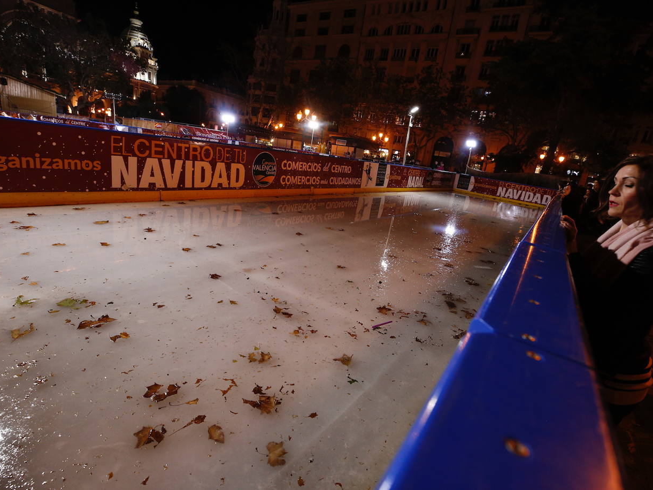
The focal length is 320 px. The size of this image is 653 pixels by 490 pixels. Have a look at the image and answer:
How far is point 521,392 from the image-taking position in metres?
0.67

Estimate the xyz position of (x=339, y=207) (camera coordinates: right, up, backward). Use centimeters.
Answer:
(48, 135, -1142)

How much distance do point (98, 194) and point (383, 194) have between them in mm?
12962

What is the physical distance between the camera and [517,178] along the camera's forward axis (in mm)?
31341

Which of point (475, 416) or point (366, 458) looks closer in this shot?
point (475, 416)

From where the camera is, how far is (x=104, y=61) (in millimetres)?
38603

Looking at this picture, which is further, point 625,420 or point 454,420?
point 625,420

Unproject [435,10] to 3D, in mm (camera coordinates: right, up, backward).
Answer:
(16748, 36081, -49144)

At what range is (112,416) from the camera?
7.20ft

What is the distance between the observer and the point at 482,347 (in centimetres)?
82

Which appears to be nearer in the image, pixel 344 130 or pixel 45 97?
pixel 45 97

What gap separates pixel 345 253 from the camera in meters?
6.23

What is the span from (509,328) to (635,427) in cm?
331

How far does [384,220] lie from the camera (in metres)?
10.1

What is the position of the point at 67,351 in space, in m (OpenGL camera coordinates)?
(-2.23, -0.91, -2.74)

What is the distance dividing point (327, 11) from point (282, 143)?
34.5 metres

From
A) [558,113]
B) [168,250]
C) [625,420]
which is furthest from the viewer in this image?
[558,113]

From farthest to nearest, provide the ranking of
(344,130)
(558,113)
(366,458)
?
(344,130) > (558,113) > (366,458)

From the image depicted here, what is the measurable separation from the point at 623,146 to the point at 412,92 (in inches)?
1017

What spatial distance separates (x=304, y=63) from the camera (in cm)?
6120

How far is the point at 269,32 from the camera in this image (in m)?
64.8

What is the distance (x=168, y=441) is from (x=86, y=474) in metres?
0.43

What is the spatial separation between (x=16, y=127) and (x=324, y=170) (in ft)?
32.3
